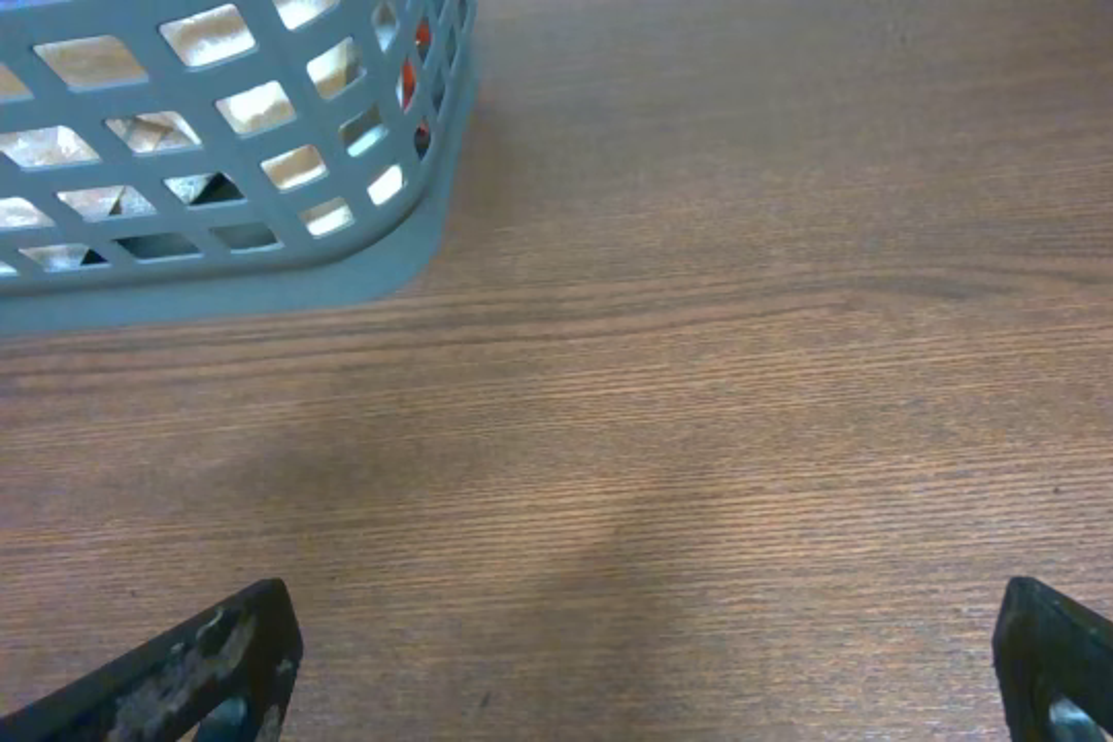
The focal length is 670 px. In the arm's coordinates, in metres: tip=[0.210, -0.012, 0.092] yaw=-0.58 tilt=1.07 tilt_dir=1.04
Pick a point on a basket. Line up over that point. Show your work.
Basket: at (235, 244)
Spot straight below the gripper: (691, 730)
Offset right in the picture ≈ -0.171 m
Offset up in the picture ≈ 0.164 m
Picture right, in the arm's axes = (cos(yaw), sin(yaw)) = (cos(-0.58), sin(-0.58)) = (0.836, -0.548)
Picture up, in the arm's axes = (-sin(yaw), cos(yaw)) = (0.548, 0.836)
Move = offset right * picture right + offset up * picture up = -0.171 * (0.836, -0.548) + 0.164 * (0.548, 0.836) = (-0.053, 0.231) m
Target = tip + move = (0.210, -0.012) + (-0.053, 0.231) = (0.157, 0.219) m
Length of the move = sqrt((-0.053)^2 + 0.231^2) = 0.237 m
Lined up before the move (within 0.02 m)? 0.237 >= 0.02, so no
